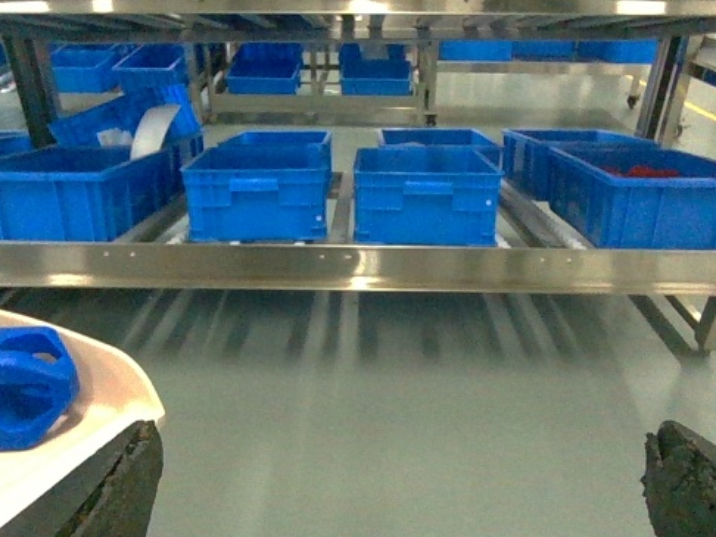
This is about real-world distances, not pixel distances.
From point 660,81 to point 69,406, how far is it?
2.014 metres

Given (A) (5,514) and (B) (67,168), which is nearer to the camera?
(A) (5,514)

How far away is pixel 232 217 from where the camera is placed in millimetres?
1338

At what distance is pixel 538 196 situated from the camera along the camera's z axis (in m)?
1.800

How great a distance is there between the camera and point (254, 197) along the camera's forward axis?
1322mm

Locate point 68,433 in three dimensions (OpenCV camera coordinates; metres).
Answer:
(-0.137, 0.078, 0.269)

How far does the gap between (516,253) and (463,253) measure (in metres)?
0.114

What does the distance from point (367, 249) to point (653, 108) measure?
1191 mm

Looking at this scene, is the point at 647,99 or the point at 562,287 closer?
the point at 562,287

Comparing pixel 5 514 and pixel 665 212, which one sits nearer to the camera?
pixel 5 514

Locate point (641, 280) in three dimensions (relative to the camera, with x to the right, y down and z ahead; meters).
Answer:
(0.625, 0.027, 1.310)

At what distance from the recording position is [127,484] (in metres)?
0.083

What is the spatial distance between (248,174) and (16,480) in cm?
110.6

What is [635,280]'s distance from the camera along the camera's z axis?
1.310 m

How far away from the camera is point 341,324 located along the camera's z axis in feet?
5.445

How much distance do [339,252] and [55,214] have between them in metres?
0.621

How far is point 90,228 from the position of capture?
1278 millimetres

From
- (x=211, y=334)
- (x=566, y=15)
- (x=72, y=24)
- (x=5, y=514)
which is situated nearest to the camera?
(x=5, y=514)

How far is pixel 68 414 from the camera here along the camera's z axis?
0.922ft

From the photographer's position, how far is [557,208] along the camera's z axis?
1.643 meters

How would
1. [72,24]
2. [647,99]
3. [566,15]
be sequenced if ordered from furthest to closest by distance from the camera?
1. [647,99]
2. [72,24]
3. [566,15]

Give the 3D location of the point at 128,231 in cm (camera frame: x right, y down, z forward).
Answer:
(-53.6, -8.6, 137.4)

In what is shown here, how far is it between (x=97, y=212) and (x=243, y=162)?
1.754 feet
